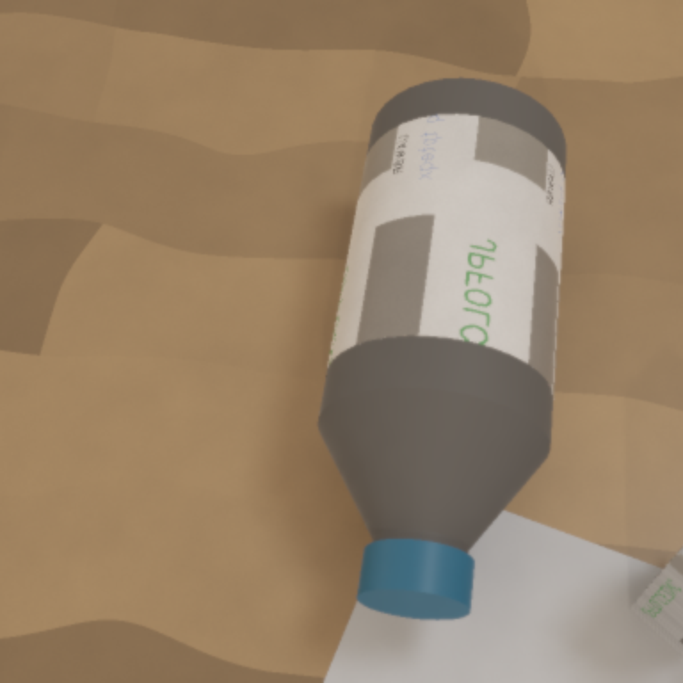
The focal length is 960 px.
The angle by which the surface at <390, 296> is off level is 29°.
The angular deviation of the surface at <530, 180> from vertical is 52°.
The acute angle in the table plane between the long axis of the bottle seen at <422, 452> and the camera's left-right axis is 81°.
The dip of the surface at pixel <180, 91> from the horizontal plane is 0°.
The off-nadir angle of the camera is 29°.
